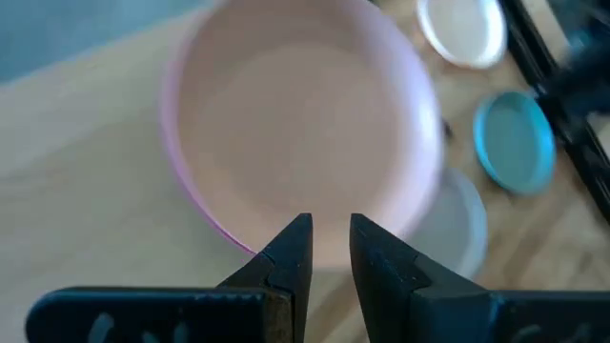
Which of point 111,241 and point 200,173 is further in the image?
point 111,241

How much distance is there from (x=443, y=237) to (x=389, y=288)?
1.511ft

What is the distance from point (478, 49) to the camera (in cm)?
55.5

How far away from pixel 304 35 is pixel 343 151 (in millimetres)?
93

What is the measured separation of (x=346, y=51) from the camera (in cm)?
24.9

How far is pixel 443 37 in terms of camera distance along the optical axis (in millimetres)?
533

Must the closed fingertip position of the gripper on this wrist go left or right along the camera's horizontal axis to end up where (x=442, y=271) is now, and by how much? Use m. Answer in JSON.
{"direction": "right", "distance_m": 0.019}

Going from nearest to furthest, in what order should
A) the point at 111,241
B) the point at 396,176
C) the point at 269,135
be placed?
the point at 269,135
the point at 396,176
the point at 111,241

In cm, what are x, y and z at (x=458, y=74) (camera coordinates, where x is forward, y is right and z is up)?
(53.8, 26.7, 17.5)

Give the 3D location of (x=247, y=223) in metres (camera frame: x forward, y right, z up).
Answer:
(0.188, -0.036, -0.030)

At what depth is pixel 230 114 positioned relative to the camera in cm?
20.1

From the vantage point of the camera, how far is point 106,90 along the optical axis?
28.4 cm

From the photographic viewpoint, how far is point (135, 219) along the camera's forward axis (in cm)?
29.0

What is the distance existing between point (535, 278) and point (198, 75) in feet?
2.091

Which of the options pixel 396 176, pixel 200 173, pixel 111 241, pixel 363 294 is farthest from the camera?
pixel 111 241

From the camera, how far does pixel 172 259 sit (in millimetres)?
334

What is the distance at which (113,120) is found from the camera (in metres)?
0.285

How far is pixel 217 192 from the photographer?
18.4 cm

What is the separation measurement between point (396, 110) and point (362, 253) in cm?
19.6

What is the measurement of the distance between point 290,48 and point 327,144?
0.252 feet

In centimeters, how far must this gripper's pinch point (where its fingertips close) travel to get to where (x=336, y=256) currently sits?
9.6

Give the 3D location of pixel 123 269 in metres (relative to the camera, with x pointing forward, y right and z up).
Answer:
(0.286, -0.172, -0.089)

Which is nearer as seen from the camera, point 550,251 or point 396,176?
point 396,176

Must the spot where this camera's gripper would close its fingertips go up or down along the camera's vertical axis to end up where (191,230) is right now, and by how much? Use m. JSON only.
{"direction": "down", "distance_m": 0.043}

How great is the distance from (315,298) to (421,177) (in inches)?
9.16

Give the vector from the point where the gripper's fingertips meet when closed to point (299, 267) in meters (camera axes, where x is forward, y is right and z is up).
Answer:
(-0.042, -0.012, -0.001)
